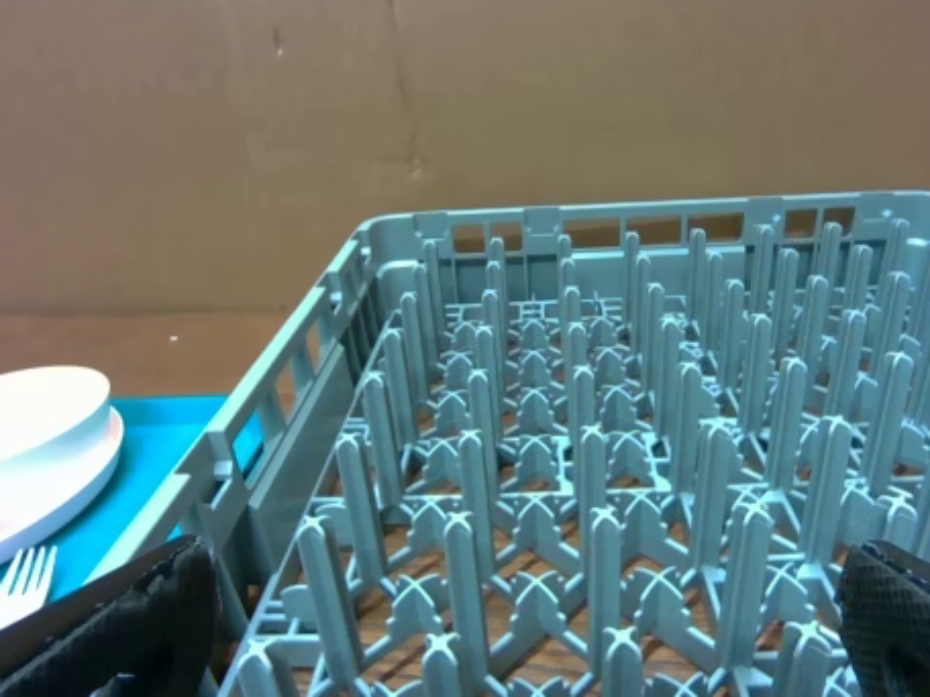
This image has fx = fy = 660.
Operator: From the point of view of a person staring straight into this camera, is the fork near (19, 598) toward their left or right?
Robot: right
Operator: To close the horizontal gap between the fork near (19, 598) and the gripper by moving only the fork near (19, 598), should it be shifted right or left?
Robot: right
